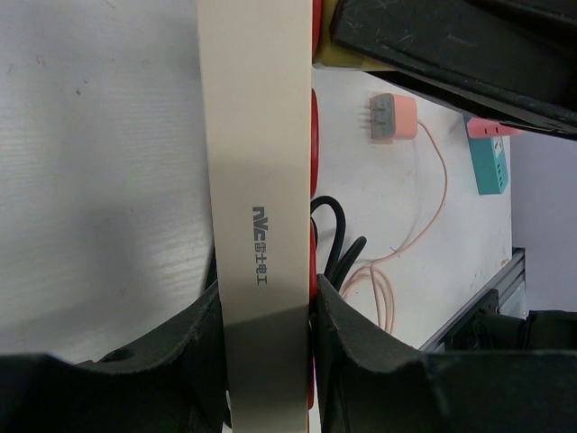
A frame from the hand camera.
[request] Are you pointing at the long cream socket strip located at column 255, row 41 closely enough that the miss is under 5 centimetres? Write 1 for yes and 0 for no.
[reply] 0
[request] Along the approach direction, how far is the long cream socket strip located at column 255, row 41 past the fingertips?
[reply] 0.9 centimetres
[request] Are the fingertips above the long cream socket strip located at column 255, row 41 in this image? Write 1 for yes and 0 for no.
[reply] 0
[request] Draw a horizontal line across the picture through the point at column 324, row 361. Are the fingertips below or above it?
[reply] above
